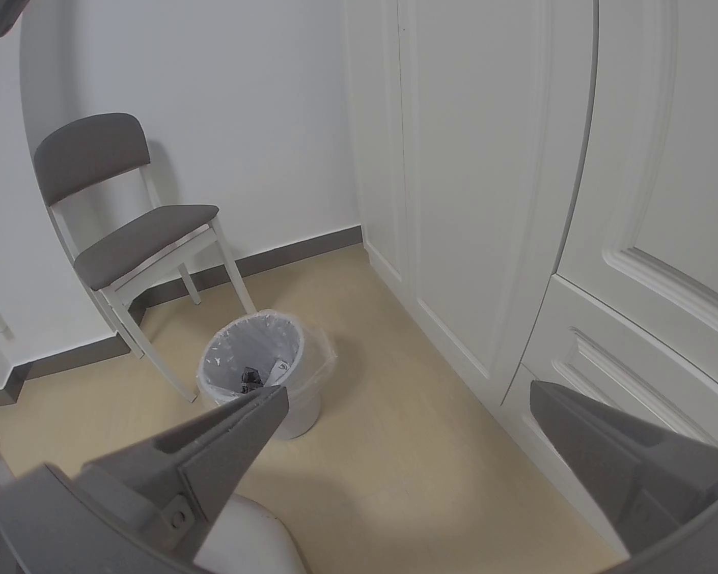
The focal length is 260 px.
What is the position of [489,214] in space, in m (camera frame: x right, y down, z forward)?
(0.192, -0.105, 0.350)

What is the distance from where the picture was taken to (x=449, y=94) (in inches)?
12.88

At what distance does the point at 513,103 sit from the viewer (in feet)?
0.762

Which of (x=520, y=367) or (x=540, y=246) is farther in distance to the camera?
(x=520, y=367)

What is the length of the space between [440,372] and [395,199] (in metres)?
0.483

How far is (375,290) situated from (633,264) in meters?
0.869

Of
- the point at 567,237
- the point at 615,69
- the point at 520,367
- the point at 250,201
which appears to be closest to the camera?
the point at 615,69

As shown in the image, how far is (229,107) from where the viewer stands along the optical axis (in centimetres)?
80.6

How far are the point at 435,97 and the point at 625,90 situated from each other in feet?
1.014

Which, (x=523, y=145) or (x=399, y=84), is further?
(x=399, y=84)

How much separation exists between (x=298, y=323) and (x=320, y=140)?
0.785 meters

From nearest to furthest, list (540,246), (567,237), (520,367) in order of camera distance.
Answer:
(567,237) → (540,246) → (520,367)

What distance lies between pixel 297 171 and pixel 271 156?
125mm

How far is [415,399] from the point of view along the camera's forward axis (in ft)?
2.105

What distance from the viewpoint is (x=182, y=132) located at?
31.38 inches

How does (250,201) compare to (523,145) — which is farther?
(250,201)

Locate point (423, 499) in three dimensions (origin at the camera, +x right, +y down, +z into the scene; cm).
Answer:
(11.3, 43.9, 45.2)

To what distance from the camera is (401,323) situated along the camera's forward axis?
861mm

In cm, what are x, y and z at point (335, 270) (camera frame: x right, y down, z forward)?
(-10.2, -7.1, 115.9)

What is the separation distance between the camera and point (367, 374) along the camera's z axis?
729 millimetres

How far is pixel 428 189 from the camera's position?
48.5 centimetres

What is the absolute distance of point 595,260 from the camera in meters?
0.209

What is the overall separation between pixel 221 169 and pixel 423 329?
3.110 ft
